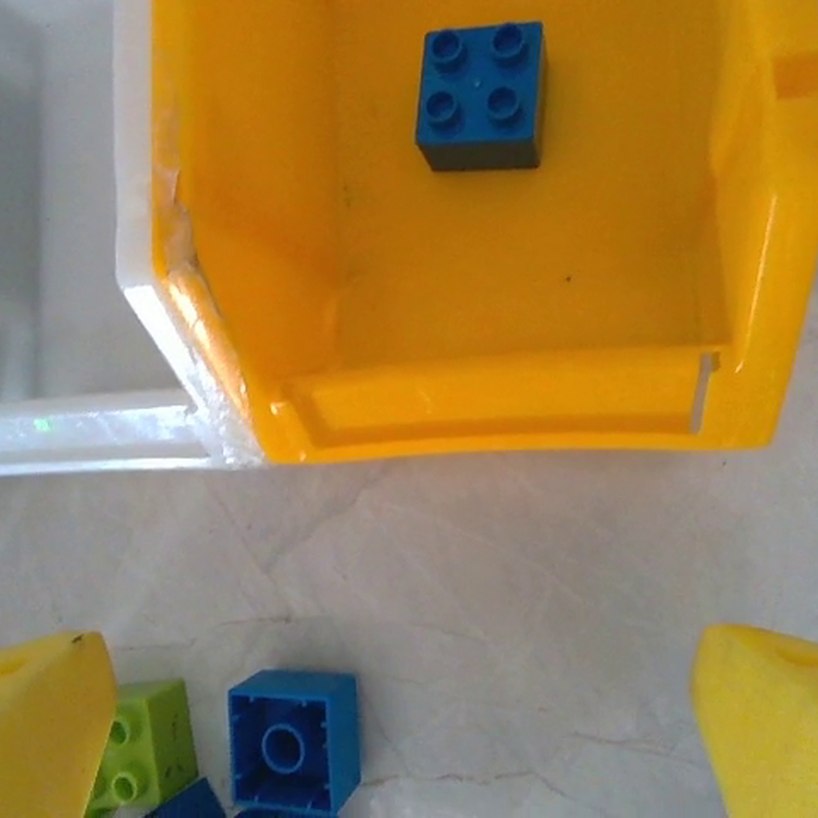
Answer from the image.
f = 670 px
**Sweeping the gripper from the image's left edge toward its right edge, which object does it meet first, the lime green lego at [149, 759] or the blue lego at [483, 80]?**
The lime green lego

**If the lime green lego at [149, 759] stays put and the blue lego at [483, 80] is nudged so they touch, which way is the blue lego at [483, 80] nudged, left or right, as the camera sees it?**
Left

